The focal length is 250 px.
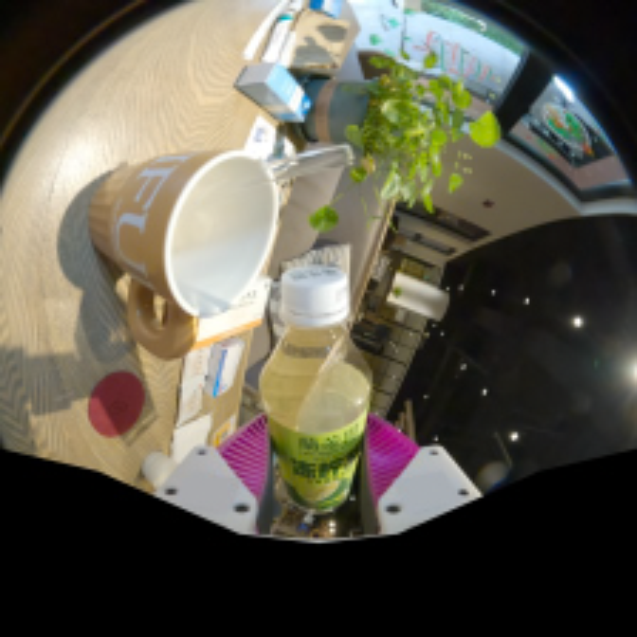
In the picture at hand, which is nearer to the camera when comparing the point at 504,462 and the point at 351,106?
the point at 351,106

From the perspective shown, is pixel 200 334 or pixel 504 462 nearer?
pixel 200 334

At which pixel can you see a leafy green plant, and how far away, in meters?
[413,115], 0.215 meters

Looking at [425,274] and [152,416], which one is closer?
[152,416]

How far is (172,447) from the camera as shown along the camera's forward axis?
0.313 m

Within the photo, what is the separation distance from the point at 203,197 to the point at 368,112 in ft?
0.857

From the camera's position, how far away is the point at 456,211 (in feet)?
8.856

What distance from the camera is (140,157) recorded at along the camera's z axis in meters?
0.125

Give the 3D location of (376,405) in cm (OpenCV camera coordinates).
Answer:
(156.5, 243.0, 644.8)

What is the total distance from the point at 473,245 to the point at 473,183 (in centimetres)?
260.1

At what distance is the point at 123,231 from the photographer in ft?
0.276

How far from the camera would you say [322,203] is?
1.129m

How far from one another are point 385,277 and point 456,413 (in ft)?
8.857

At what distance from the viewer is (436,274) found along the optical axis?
18.896ft

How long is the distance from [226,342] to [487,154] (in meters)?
1.995

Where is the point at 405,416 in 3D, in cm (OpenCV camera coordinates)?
(197.8, 231.0, 521.7)

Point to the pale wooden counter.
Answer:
[72, 129]

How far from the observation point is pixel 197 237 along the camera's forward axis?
143 mm

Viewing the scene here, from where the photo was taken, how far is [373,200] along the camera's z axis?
120.0cm
